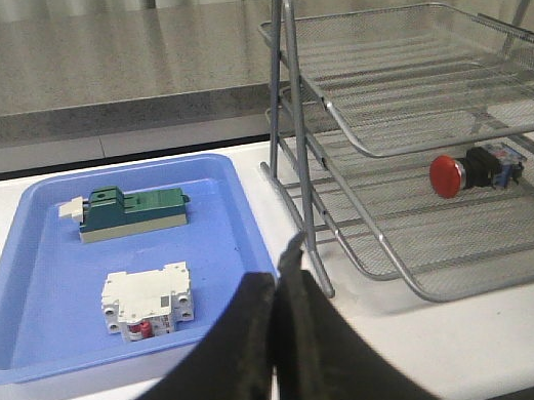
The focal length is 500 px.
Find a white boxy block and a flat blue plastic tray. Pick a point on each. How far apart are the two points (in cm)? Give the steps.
White boxy block: pixel (148, 298), depth ≈ 43.9 cm
Flat blue plastic tray: pixel (39, 273), depth ≈ 53.3 cm
Gap across the image ≈ 13.7 cm
Depth gap = 53.3 − 43.9 = 9.4 cm
Distance = √(gap across the image² + depth gap²) = √(13.7² + 9.4²) = 16.6 cm
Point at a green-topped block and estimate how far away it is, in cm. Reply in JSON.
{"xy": [130, 214], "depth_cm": 57.2}
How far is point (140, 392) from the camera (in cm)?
39.9
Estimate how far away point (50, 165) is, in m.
0.733
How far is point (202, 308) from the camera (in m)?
0.478
